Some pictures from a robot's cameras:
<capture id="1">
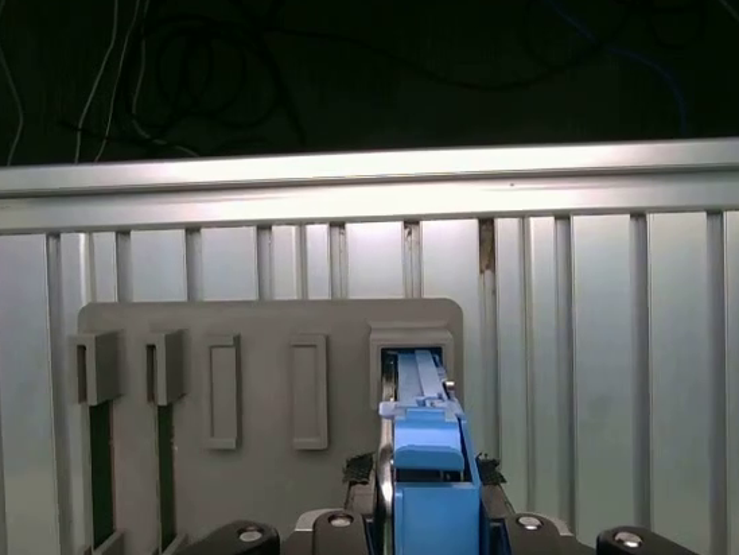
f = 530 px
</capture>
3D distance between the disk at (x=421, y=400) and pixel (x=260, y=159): 17.2 centimetres
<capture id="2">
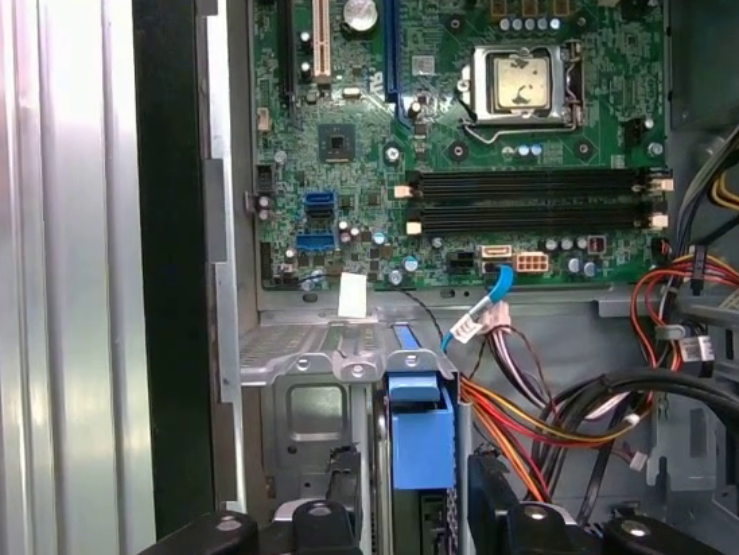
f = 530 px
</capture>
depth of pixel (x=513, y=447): 27.2 centimetres
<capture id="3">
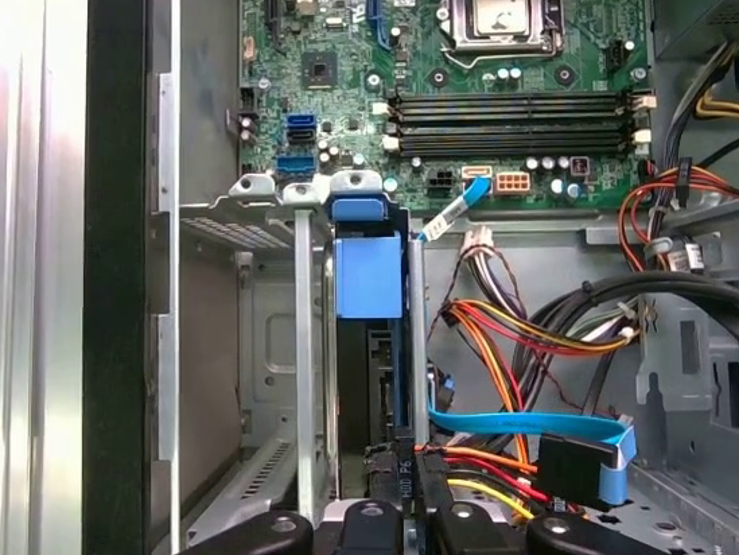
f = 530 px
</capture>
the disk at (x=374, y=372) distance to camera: 17.9 centimetres
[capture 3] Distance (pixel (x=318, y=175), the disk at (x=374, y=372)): 17.3 centimetres
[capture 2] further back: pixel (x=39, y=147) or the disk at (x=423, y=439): pixel (x=39, y=147)
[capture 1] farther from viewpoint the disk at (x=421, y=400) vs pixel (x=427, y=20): pixel (x=427, y=20)
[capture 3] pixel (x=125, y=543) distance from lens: 15.7 centimetres
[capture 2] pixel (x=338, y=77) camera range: 31.4 centimetres
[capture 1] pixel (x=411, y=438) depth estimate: 14.2 centimetres
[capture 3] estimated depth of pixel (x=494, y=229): 32.6 centimetres
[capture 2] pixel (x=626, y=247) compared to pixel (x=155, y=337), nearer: pixel (x=155, y=337)
